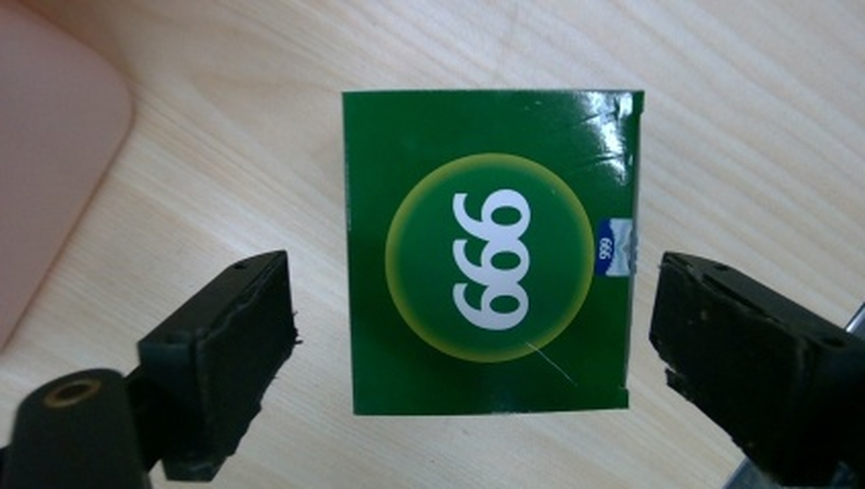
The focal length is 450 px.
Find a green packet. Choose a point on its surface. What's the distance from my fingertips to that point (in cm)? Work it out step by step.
Where the fingertips would meet: at (466, 270), depth ~ 11.2 cm
Green packet: at (490, 172), depth ~ 11.0 cm
Forward = object depth - fingertip depth = 11.0 - 11.2 = -0.2 cm
Right of the fingertips ~ 0.6 cm
Down from the fingertips ~ -2.4 cm
Total distance = sqrt(forward**2 + right**2 + down**2) = sqrt((-0.2)**2 + 0.6**2 + (-2.4)**2) = 2.5 cm
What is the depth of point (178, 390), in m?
0.06
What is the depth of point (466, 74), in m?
0.18
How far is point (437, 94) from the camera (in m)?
0.11
